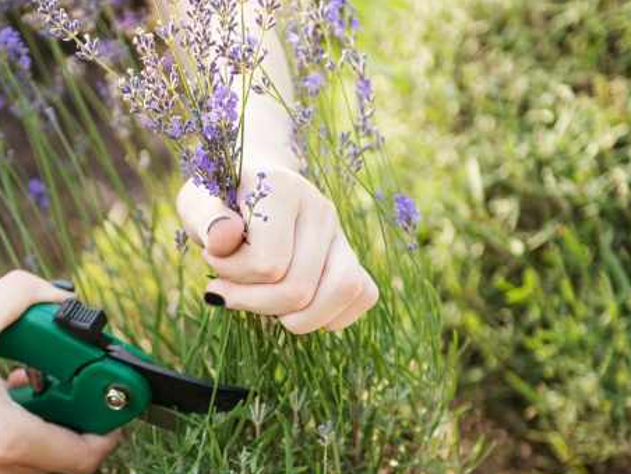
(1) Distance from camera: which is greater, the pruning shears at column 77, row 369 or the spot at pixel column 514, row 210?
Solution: The spot at pixel column 514, row 210.
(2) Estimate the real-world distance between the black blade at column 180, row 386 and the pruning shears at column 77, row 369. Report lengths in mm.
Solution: Approx. 53 millimetres.
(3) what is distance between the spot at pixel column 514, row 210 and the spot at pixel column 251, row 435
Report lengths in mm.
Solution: Approx. 470 millimetres.
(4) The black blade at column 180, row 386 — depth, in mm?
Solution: Approx. 896 millimetres.
